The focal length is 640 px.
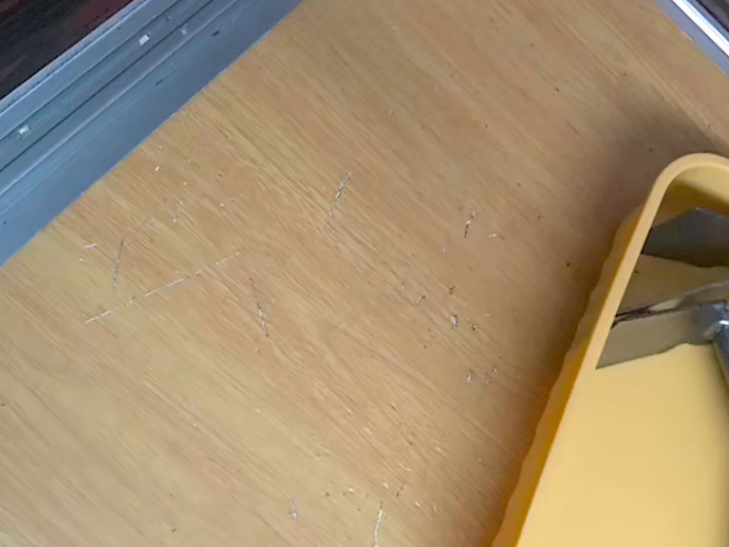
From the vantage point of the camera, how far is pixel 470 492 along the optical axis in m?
0.37

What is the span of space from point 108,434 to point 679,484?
336mm

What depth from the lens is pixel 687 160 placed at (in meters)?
0.38

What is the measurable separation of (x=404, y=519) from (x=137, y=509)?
0.14m

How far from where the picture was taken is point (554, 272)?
1.357ft

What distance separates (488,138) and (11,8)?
0.940 feet

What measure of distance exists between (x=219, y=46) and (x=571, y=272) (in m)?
0.27

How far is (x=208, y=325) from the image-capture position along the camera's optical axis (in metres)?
0.36

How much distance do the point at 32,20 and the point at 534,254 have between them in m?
0.33

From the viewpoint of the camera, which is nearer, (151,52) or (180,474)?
(180,474)

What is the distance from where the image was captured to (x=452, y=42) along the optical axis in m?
0.44

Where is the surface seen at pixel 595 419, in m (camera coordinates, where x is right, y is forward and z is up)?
(0.147, 0.390, -0.085)

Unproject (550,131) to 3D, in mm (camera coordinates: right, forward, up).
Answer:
(135, 443, 95)

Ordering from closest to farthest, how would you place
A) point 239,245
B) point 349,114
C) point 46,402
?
point 46,402, point 239,245, point 349,114

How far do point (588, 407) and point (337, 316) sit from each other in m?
0.17

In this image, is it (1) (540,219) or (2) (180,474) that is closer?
(2) (180,474)

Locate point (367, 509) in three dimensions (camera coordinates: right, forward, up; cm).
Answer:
(0.4, 35.6, -12.1)

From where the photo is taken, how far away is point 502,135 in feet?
1.42

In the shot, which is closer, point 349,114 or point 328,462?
point 328,462

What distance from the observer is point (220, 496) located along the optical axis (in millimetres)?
344

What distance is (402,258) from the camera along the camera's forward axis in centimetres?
39.5

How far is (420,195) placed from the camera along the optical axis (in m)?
0.41

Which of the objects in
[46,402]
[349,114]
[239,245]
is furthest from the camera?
[349,114]
